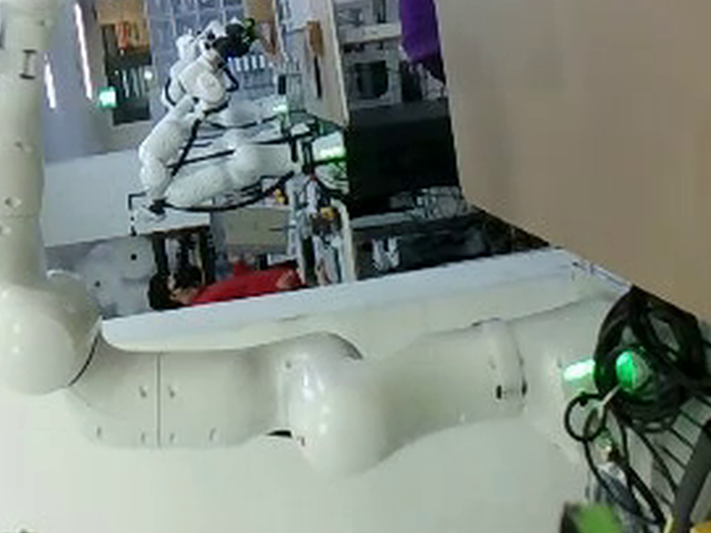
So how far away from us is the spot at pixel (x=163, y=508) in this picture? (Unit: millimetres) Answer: 2047 mm.
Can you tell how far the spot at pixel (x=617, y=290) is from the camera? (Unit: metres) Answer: 1.180 m.
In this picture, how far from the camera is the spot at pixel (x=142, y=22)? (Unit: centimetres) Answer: 763.5 cm.
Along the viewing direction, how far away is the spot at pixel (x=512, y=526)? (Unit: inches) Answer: 86.0 in.
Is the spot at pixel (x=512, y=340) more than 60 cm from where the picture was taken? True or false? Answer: True.
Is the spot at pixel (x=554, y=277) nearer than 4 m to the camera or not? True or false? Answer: True.
